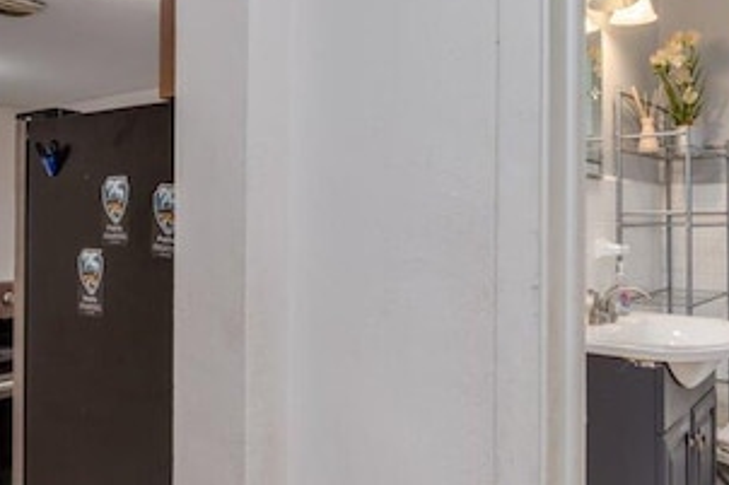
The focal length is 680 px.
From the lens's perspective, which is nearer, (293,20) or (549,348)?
(549,348)

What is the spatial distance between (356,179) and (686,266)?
8.07 ft

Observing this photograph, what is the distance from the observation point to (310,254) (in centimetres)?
104

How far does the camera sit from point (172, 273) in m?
1.21

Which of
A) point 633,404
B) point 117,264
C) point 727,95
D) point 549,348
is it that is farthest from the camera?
point 727,95

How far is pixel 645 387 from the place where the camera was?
1.80m

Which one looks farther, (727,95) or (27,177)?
(727,95)

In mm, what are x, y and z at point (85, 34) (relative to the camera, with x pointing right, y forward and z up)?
(-1573, 3864, 1182)

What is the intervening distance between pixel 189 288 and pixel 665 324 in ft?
5.73

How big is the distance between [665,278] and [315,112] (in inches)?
94.7

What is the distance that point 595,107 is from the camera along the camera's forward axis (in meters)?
2.47

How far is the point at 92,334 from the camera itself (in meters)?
1.37

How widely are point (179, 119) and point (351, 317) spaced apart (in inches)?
17.4

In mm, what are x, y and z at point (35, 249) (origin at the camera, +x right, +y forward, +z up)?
(-714, 1512, -13)

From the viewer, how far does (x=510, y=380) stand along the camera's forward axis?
84 cm

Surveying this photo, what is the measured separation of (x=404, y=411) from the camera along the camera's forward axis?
0.94 metres

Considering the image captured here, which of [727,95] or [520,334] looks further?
[727,95]

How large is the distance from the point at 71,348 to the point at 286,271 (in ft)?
2.01

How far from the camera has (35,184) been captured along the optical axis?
151cm

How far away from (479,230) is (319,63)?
0.37m

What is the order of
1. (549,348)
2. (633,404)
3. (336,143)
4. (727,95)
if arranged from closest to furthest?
1. (549,348)
2. (336,143)
3. (633,404)
4. (727,95)

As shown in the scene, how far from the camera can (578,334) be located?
870 mm

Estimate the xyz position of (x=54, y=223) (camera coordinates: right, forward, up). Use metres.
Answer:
(-0.65, 1.46, 0.04)
